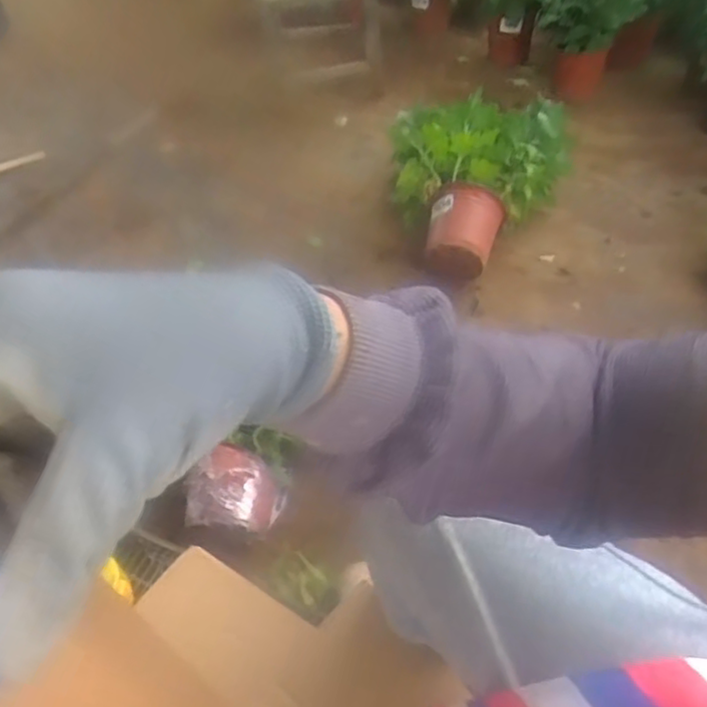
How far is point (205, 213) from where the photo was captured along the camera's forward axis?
1.373 m

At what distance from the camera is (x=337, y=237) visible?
1.450m

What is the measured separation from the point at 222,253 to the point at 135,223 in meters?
0.193

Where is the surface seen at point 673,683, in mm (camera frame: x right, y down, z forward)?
(193, 199, 398)

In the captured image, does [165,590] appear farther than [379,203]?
No

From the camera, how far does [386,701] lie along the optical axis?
2.072 ft

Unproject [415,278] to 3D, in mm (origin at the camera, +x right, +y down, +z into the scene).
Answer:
(130, -157, 1386)

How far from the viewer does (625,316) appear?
59.23 inches

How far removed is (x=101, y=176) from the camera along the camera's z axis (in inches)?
55.66

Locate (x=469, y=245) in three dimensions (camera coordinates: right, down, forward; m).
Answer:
(0.235, -0.219, 1.339)

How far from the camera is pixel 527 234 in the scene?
143.5 cm

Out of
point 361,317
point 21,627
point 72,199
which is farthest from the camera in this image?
point 72,199

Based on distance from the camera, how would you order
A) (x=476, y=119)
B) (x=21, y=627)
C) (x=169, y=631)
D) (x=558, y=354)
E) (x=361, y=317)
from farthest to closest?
(x=476, y=119) → (x=169, y=631) → (x=558, y=354) → (x=361, y=317) → (x=21, y=627)

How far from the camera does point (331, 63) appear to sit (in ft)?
5.513

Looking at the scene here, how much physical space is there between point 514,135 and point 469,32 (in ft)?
3.194

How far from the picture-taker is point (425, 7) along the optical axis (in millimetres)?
1935

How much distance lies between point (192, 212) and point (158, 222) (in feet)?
0.259

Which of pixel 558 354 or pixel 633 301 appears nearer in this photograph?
pixel 558 354

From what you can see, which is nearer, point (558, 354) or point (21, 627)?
point (21, 627)

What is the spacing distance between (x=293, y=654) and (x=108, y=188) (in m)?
1.079

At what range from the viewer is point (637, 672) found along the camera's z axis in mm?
409

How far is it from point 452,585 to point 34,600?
0.377m

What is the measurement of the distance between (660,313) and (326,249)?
0.834 meters
